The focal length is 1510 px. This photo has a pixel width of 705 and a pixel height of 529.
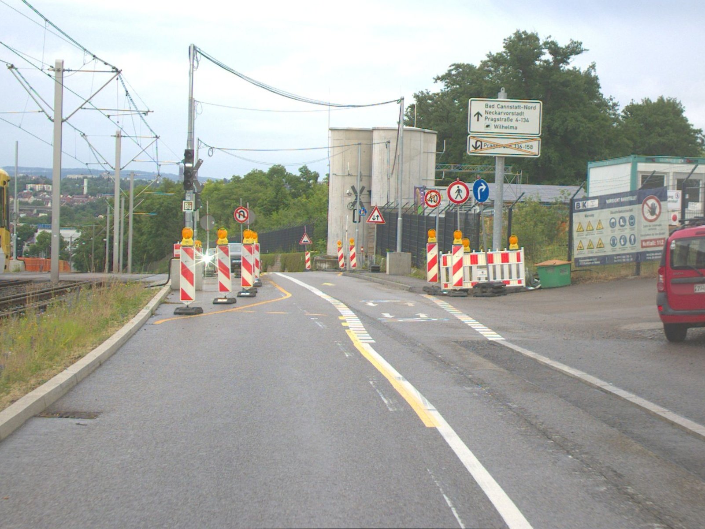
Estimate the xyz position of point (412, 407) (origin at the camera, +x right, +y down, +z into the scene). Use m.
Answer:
(0.55, 1.31, 13.84)

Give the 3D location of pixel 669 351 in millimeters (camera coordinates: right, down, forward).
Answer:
(4340, 1184, 20646)

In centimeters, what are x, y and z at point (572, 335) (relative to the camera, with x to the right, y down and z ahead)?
(350, 113, 2398)

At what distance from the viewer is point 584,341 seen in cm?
2280

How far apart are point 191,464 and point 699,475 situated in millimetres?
3415

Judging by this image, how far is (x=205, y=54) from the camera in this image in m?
41.8

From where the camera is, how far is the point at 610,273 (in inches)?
1494

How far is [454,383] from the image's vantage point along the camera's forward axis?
638 inches

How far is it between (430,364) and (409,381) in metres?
2.32

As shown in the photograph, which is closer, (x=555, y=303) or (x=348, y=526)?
(x=348, y=526)

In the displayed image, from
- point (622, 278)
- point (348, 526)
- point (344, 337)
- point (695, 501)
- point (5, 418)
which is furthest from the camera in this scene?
point (622, 278)

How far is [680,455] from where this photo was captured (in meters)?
11.1

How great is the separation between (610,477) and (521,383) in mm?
6489

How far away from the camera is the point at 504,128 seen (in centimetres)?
3910

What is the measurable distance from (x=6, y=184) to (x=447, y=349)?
2375 cm

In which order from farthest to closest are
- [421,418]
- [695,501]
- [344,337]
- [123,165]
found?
[123,165]
[344,337]
[421,418]
[695,501]

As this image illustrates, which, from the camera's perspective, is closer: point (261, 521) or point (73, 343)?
point (261, 521)

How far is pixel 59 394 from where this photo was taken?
13584 mm

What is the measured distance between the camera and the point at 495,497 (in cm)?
915

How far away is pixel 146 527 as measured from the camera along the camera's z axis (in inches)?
318

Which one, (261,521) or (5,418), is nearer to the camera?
(261,521)

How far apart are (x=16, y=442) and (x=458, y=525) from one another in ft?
13.8

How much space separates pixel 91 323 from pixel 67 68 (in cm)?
3017
